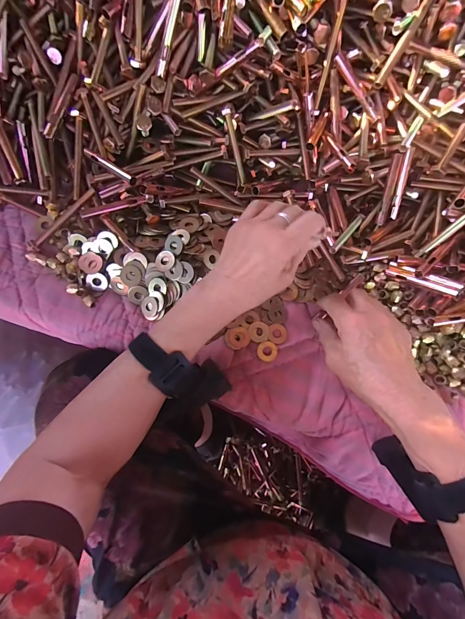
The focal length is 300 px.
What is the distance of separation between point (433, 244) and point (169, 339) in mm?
332

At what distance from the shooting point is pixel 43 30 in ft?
1.19

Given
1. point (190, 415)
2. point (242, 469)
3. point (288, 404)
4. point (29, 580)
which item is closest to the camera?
point (29, 580)

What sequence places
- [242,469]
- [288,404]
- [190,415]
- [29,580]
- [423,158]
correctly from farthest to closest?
[242,469] → [190,415] → [423,158] → [288,404] → [29,580]

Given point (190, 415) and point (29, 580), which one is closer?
point (29, 580)

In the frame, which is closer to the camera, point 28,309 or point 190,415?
point 28,309

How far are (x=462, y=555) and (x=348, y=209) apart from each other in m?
0.38

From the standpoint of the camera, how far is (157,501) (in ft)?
1.06

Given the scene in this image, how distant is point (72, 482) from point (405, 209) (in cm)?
48.8

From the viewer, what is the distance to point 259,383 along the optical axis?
0.34 meters

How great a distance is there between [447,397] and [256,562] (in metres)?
0.27

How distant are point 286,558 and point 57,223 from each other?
461 mm

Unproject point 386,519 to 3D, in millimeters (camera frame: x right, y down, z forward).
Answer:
(289, 393, 559)

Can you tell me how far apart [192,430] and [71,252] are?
0.36m

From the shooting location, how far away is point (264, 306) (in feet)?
1.22

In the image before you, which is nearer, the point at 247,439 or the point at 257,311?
the point at 257,311

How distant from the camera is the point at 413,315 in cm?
35.4

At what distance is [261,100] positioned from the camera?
394 mm

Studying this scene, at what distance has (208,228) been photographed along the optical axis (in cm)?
37.9

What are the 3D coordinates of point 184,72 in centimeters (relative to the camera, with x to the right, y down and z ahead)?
(-5.6, -28.2, 35.5)

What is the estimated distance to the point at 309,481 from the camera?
65.8cm

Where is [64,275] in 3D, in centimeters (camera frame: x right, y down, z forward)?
(-20.3, -4.1, 36.2)

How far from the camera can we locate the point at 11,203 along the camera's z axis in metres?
0.39
